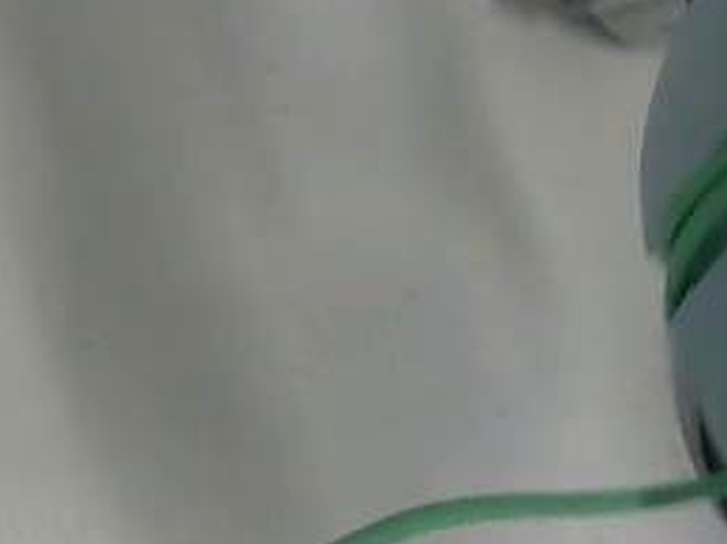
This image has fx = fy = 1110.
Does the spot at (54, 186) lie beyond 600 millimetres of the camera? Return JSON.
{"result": false}
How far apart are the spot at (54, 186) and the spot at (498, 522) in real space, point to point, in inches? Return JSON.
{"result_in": 8.3}
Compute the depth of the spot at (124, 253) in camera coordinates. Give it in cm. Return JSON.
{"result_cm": 39.4}
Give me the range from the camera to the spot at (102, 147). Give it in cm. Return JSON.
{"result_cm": 40.1}
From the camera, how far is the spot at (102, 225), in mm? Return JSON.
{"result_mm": 393}
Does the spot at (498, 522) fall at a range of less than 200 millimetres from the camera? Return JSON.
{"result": false}
